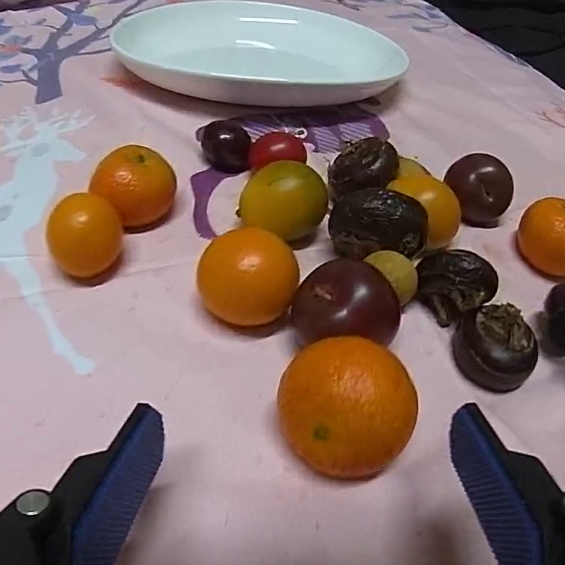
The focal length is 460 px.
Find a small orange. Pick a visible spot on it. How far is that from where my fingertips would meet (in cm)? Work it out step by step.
Where the fingertips would meet: at (304, 413), depth ≈ 13.1 cm
Small orange: at (346, 393), depth ≈ 12.1 cm
Forward = object depth − fingertip depth = 12.1 − 13.1 = -1.0 cm
Right of the fingertips ≈ 1.1 cm
Down from the fingertips ≈ -0.8 cm
Distance = √(forward² + right² + down²) = √((-1.0)² + 1.1² + (-0.8)²) = 1.7 cm
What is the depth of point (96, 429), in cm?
13.7
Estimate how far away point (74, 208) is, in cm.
16.7
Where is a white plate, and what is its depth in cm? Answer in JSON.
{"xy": [251, 54], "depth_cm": 37.0}
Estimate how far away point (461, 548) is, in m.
0.12
